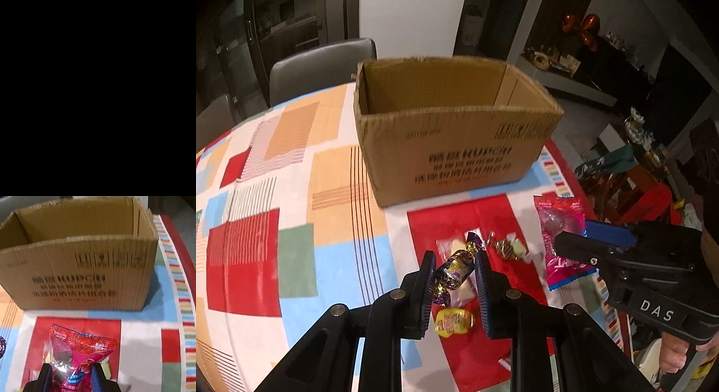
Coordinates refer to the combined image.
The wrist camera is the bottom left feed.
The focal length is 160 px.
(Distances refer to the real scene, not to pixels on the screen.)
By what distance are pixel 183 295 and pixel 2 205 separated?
75.7cm

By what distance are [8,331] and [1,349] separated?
168mm

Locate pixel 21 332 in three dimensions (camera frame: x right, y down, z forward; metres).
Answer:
(-0.146, 0.070, 0.279)

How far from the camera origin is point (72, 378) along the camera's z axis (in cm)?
10.2

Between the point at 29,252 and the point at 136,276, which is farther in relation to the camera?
the point at 136,276

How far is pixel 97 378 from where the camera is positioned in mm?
93

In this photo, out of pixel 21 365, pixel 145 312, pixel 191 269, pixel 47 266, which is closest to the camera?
pixel 47 266

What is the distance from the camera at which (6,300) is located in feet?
1.076

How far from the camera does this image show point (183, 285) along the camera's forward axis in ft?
1.042

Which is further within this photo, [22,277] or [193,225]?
[193,225]

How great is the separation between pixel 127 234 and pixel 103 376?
0.287m

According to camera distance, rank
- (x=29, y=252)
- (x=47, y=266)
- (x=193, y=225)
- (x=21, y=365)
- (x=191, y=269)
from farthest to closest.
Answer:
(x=193, y=225) > (x=191, y=269) > (x=21, y=365) > (x=47, y=266) > (x=29, y=252)

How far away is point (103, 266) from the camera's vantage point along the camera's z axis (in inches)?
7.79

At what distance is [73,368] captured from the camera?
0.107 metres

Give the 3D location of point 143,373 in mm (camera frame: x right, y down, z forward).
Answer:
(75, 118, 225)

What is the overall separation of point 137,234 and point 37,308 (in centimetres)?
23.2

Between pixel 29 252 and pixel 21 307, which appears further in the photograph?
pixel 21 307

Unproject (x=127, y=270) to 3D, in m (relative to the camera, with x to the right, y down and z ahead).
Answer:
(0.037, -0.030, 0.201)

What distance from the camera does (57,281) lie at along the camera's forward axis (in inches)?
8.84

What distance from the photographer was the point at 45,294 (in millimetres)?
253

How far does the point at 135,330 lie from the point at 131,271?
11.3 cm

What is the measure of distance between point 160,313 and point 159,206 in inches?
96.66

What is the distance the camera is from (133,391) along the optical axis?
209 millimetres
